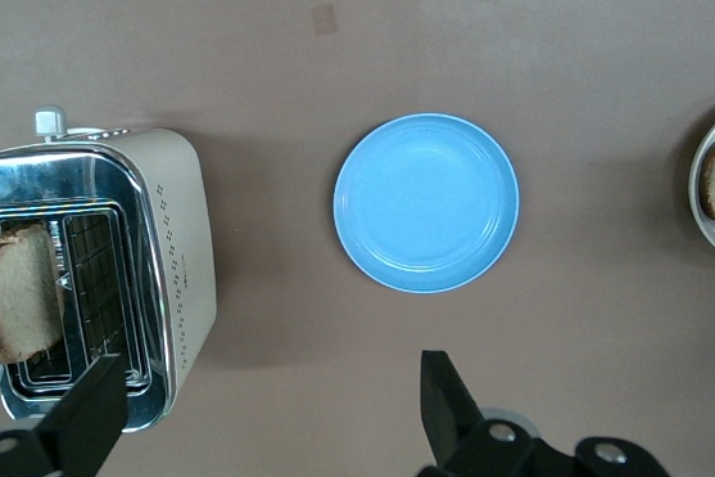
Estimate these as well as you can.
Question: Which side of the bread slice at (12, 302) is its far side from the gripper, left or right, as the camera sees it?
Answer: left

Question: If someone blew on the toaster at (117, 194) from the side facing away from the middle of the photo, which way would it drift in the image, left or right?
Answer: right

